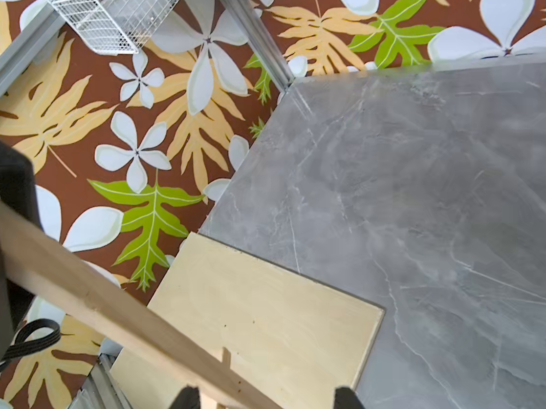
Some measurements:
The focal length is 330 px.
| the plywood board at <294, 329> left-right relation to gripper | right |
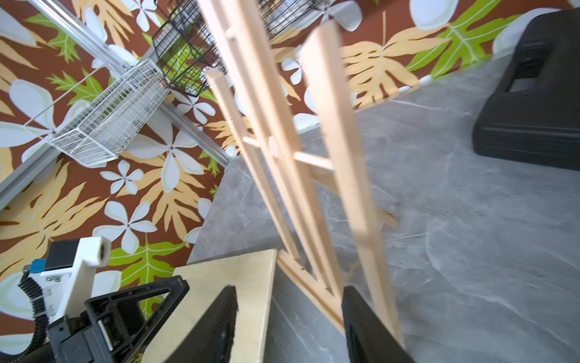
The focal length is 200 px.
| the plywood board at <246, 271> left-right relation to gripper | left |
